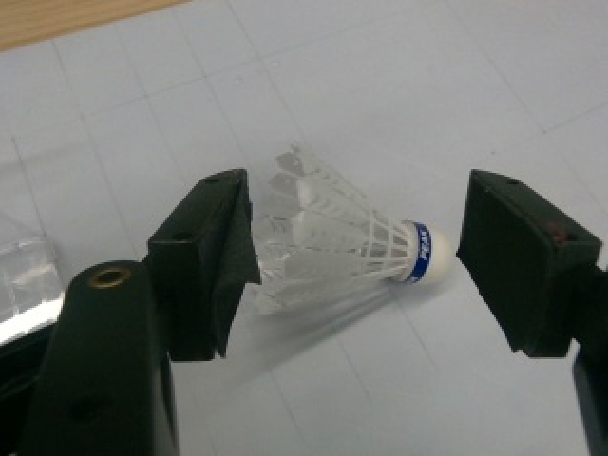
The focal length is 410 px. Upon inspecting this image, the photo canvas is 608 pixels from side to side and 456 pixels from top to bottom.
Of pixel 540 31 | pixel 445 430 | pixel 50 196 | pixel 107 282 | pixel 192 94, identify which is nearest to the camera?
pixel 107 282

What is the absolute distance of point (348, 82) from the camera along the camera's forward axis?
0.217 meters

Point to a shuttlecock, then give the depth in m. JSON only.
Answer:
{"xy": [342, 244], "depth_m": 0.139}

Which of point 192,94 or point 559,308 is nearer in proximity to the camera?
point 559,308

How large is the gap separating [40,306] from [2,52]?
13.1cm

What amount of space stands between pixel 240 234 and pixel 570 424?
0.164 meters

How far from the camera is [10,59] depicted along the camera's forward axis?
0.685 ft

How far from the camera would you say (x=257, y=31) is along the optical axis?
0.736 ft

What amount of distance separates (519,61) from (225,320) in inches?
9.16

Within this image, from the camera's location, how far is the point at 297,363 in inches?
6.61

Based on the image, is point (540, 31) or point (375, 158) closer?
point (375, 158)

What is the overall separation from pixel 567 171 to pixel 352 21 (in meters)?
0.144

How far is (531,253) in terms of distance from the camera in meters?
0.079

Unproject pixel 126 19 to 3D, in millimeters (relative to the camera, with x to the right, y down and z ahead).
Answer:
(-93, -109, 222)

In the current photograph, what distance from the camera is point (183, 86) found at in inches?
8.24

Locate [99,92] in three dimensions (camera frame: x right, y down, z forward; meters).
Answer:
(-0.098, -0.066, 0.205)

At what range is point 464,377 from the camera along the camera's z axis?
0.553 ft

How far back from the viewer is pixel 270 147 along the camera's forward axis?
20.0 centimetres
